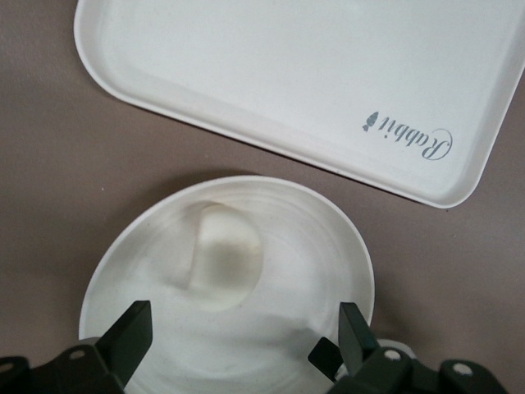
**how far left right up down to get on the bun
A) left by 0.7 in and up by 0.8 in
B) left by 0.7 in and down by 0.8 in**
A

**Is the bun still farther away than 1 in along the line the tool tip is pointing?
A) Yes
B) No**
A

